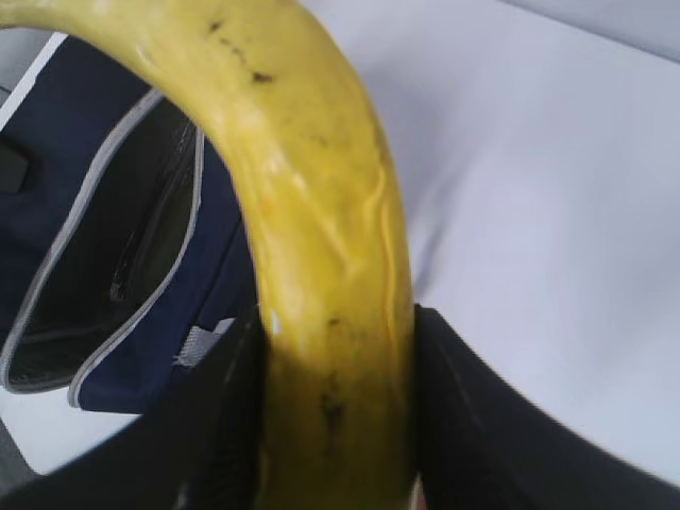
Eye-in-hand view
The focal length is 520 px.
(1) I want to know how far the spot at (x=488, y=131) is from the camera. (in cm) Return JSON.
Solution: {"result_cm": 41.8}
(2) Which is the closer of the two, the spot at (x=395, y=425) or the spot at (x=571, y=332)? Return JSON.
Solution: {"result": "spot at (x=395, y=425)"}
(3) Tell me which of the spot at (x=327, y=89) and the spot at (x=466, y=482) sits nearer to the lens. Return JSON.
Solution: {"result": "spot at (x=466, y=482)"}
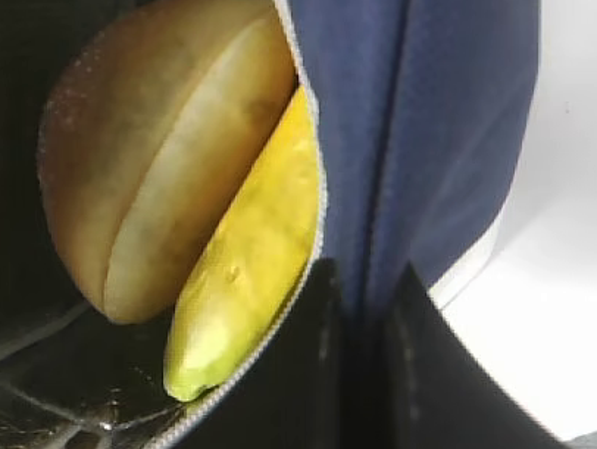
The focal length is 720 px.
(4) I want to know how far the spot at (x=322, y=348) is from the camera. (in cm) Return JSON.
Solution: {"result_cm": 9.0}
(5) Which is the closer of the two, the spot at (x=565, y=435) or the spot at (x=215, y=220)? Return JSON.
Solution: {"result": "spot at (x=215, y=220)"}
(6) Tell me which of the banana @ (x=253, y=258) and the spot at (x=475, y=270) sits nearer to the lens. Return JSON.
Solution: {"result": "banana @ (x=253, y=258)"}
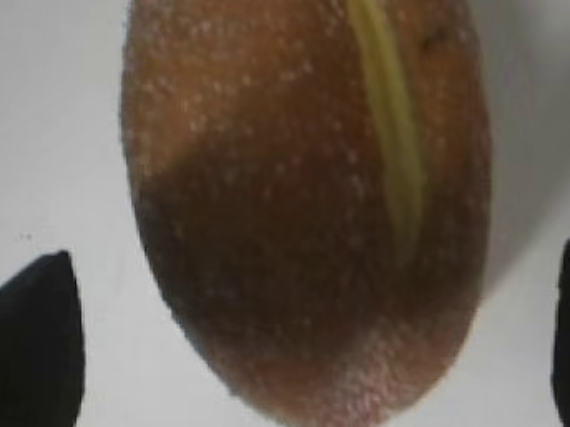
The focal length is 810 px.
(7) I want to know how far the spot at (x=560, y=193) is from the camera. (in cm) Return JSON.
Solution: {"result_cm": 17.6}
